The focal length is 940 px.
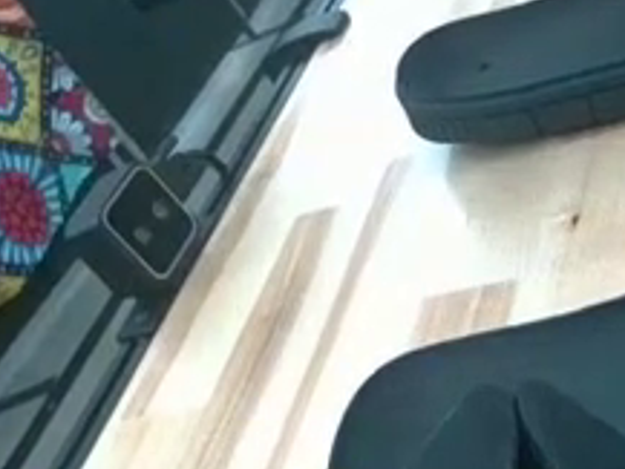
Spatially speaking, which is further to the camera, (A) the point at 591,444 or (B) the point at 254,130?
(B) the point at 254,130

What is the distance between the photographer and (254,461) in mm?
313

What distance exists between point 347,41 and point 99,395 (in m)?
0.27

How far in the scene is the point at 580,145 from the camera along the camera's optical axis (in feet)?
1.16

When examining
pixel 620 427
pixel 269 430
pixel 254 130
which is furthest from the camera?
pixel 254 130

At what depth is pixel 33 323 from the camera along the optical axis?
7.857 ft

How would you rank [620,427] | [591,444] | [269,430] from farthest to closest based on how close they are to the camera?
1. [269,430]
2. [620,427]
3. [591,444]

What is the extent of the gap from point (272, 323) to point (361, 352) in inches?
2.41

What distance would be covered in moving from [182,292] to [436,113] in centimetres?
14.9

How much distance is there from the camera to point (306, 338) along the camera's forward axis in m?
0.36

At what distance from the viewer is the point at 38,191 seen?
98.39 inches

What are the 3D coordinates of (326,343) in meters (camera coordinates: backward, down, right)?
(-0.347, 0.040, 0.006)

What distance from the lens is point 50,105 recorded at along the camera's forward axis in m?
2.60

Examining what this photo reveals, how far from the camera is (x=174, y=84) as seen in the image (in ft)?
9.98

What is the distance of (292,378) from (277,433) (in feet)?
0.10

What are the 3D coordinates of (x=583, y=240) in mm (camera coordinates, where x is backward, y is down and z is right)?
(-309, 2, 92)

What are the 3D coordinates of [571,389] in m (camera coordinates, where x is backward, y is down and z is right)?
(-0.229, 0.039, 0.065)

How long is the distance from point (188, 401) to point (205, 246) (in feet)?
0.39

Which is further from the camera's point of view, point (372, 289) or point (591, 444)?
point (372, 289)

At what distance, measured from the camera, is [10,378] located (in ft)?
7.54

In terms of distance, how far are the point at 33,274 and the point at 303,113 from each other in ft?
6.64

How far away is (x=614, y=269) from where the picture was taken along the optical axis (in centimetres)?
28.9
